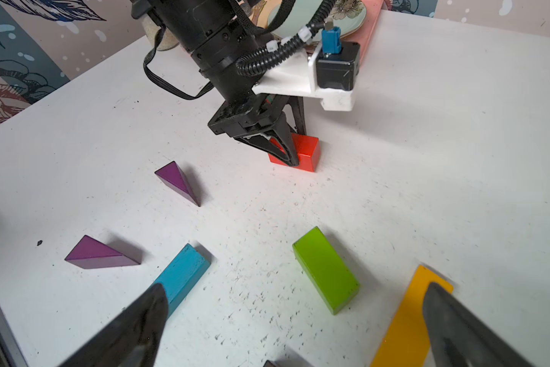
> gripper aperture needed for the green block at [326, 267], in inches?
Width-wise, the green block at [326, 267] comes in at 1.3 inches.
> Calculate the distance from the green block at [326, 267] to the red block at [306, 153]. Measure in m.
The distance of the green block at [326, 267] from the red block at [306, 153] is about 0.115 metres.
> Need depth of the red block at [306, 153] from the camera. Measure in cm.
From the lens, the red block at [306, 153] is about 29.2 centimetres away.
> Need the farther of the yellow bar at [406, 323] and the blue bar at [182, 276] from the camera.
When the yellow bar at [406, 323] and the blue bar at [182, 276] are compared by camera distance, the farther is the blue bar.
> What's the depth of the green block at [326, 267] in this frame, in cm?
The distance between the lens and the green block at [326, 267] is 22.4 centimetres.
